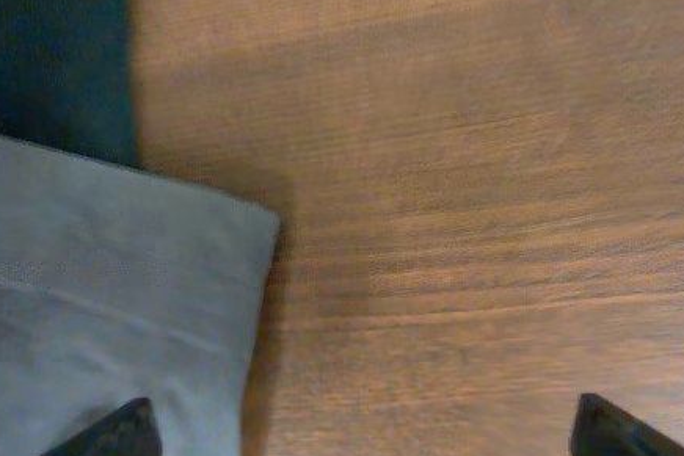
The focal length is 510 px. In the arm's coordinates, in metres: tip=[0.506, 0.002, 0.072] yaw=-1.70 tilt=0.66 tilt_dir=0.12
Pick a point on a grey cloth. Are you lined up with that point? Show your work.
Grey cloth: pixel (66, 268)
Going straight down, the gripper lands at: (408, 385)
Offset right in the picture ≈ -0.116 m
Offset up in the picture ≈ 0.037 m
Picture right, in the arm's axes = (cos(yaw), sin(yaw)) = (cos(-1.70), sin(-1.70)) = (-0.129, -0.992)
Picture up, in the arm's axes = (-sin(yaw), cos(yaw)) = (0.992, -0.129)
Move = offset right × picture right + offset up × picture up = -0.116 × (-0.129, -0.992) + 0.037 × (0.992, -0.129) = (0.052, 0.110) m
Target = tip + move = (0.506, 0.002) + (0.052, 0.110) = (0.558, 0.112) m
Distance to move = √(0.052² + 0.110²) = 0.122 m
Lined up (within 0.02 m)? 0.122 ≥ 0.02, so no
